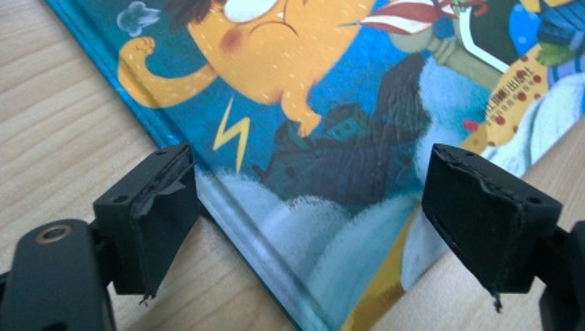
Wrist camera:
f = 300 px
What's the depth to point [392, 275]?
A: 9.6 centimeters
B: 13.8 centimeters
A
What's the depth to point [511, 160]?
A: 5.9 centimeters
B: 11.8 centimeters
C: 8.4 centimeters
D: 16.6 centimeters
B
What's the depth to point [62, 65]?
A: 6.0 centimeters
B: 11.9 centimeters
B
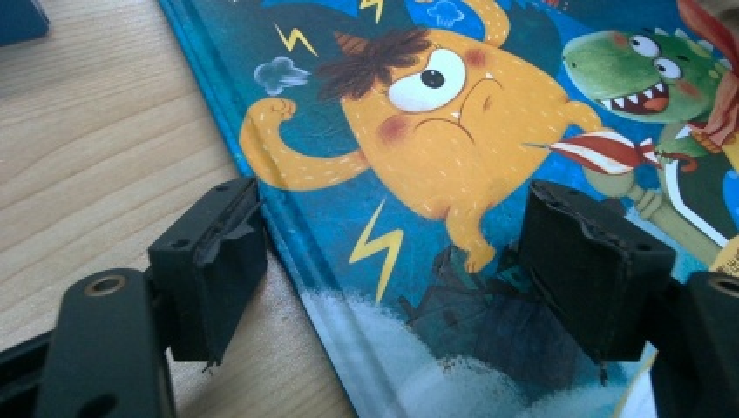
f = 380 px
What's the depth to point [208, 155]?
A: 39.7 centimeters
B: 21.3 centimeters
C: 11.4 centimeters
C
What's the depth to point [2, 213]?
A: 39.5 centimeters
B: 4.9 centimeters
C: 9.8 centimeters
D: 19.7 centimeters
C
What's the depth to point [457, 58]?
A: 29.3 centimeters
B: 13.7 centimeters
B
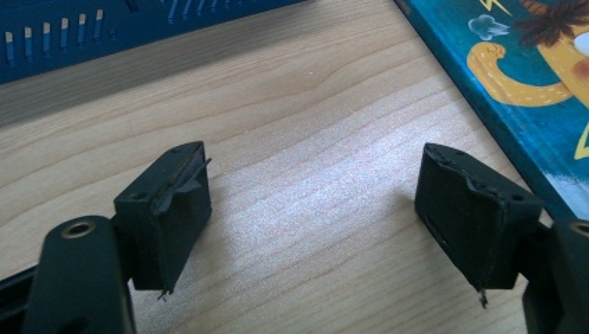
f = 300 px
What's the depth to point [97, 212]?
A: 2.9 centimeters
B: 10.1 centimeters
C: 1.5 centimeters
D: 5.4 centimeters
B
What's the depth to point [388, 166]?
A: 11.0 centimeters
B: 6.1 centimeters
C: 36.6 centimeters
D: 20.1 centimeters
A
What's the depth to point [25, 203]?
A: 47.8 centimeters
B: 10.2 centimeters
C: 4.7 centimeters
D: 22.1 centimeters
B
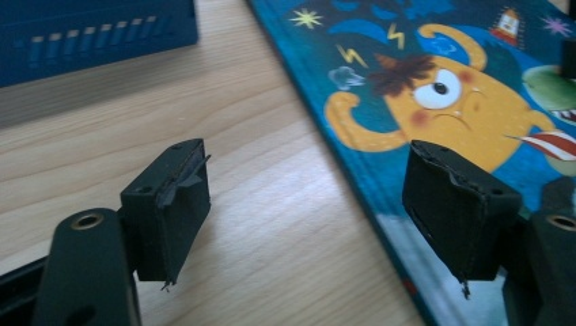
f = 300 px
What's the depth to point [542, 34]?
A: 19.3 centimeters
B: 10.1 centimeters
A
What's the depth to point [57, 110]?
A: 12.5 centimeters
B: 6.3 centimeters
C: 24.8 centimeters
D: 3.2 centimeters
A
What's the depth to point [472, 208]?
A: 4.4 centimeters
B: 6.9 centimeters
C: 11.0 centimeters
B
